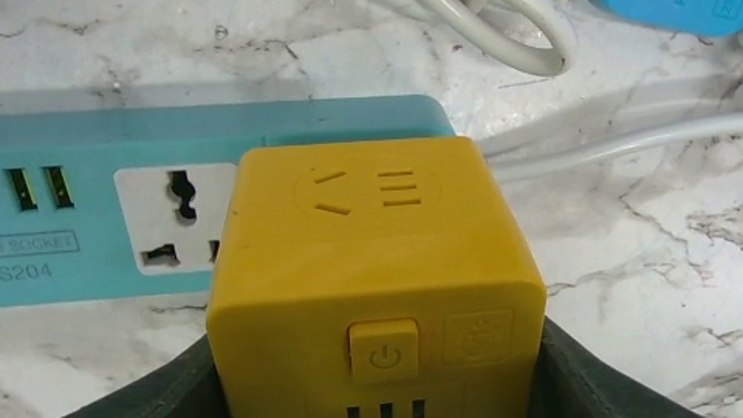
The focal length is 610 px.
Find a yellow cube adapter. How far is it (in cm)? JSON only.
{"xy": [378, 307], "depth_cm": 10.3}
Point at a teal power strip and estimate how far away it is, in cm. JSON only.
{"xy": [31, 223], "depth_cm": 16.7}
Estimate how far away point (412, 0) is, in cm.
17.4
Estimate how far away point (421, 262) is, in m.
0.107
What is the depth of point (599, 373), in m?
0.102
